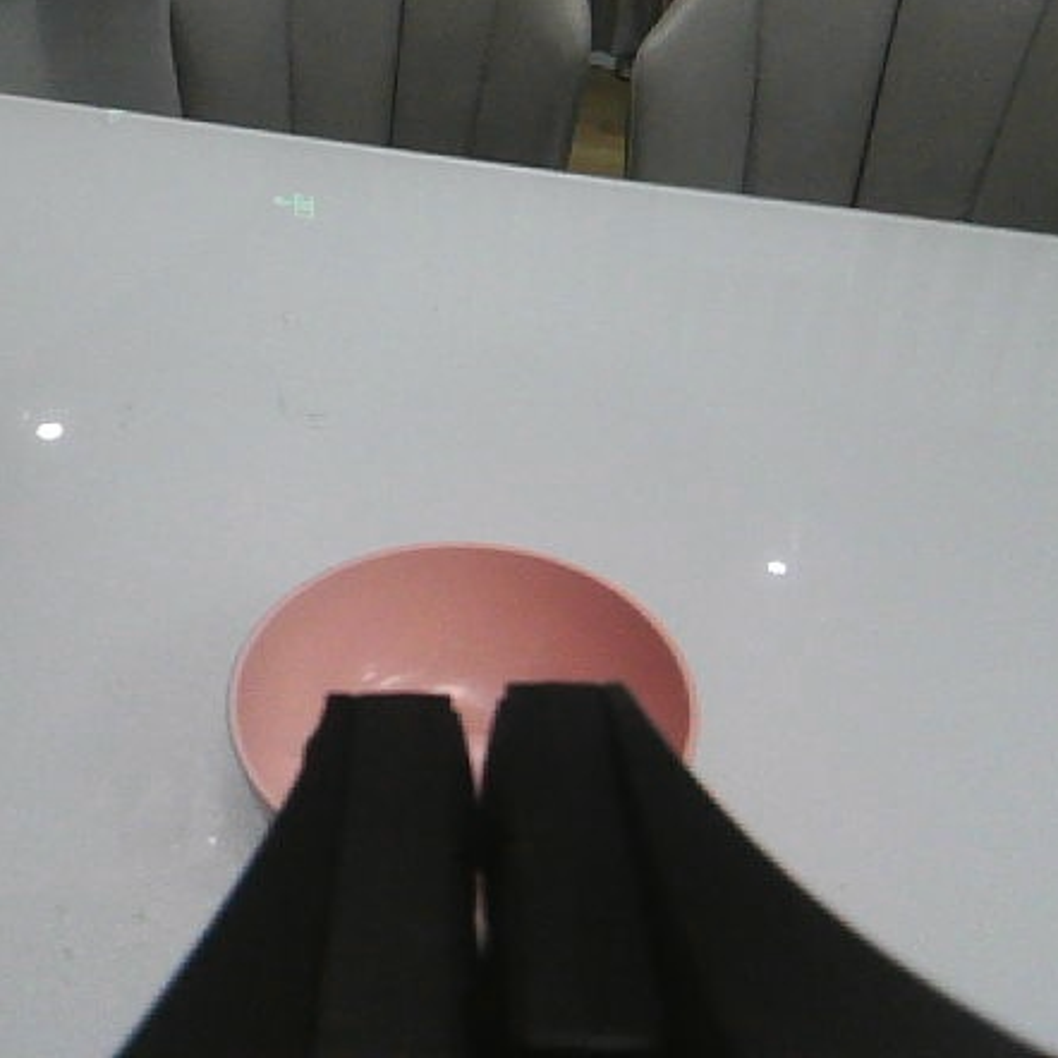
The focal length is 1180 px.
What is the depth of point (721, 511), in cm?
52.6
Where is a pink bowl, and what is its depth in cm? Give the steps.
Position in the image: (460, 621)
Endpoints: (234, 691), (666, 636)
Span in pixels = √((666 - 234)² + (691 - 636)²) = 435 px
Real span ≈ 13.5 cm
Depth = focal length · real span / span in pixels = 1180 · 13.5 / 435 = 36.6 cm
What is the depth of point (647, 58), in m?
1.18
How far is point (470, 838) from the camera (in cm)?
9.6
